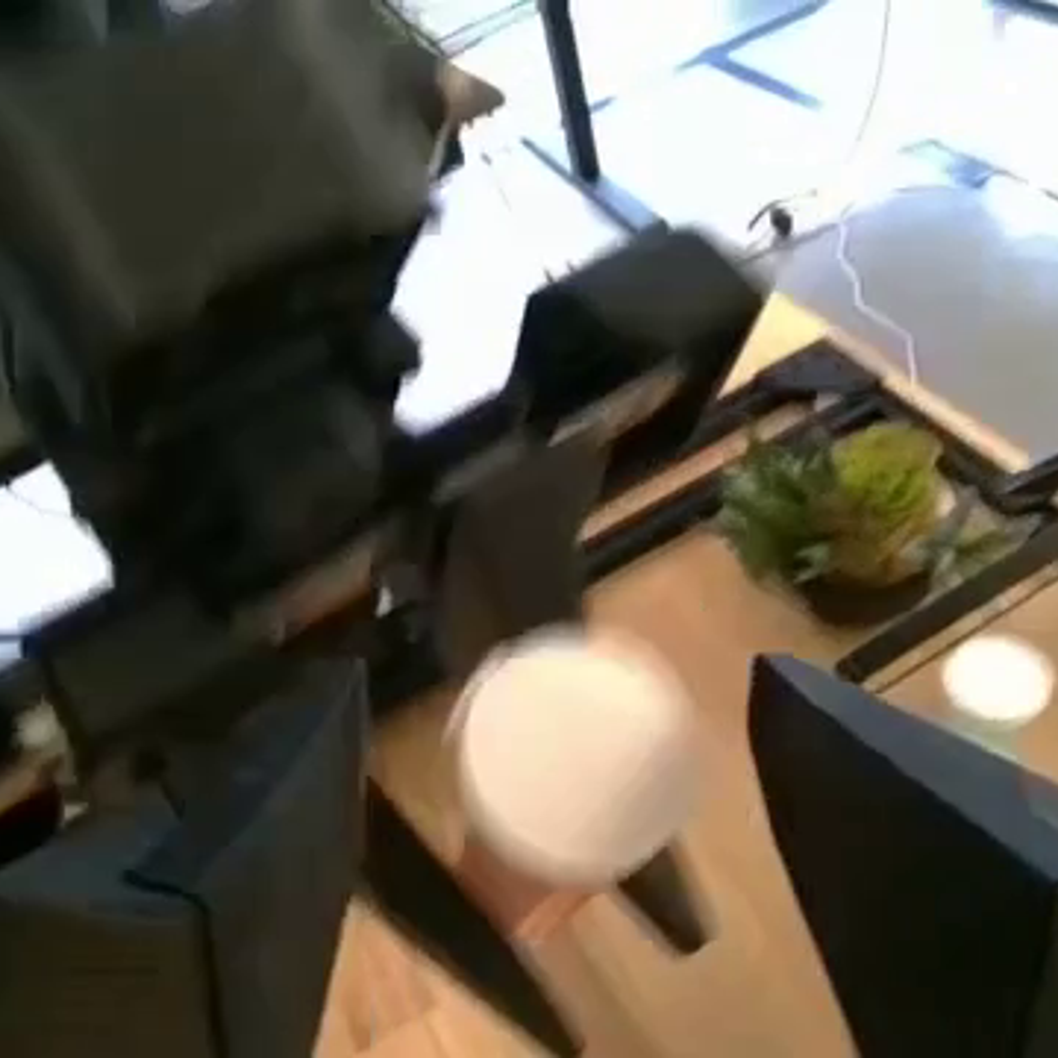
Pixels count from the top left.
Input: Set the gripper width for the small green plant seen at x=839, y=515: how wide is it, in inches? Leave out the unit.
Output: 5.0
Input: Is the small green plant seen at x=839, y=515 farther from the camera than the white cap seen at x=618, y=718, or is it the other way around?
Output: small green plant
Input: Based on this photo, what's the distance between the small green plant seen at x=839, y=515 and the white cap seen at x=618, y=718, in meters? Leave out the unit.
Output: 0.395
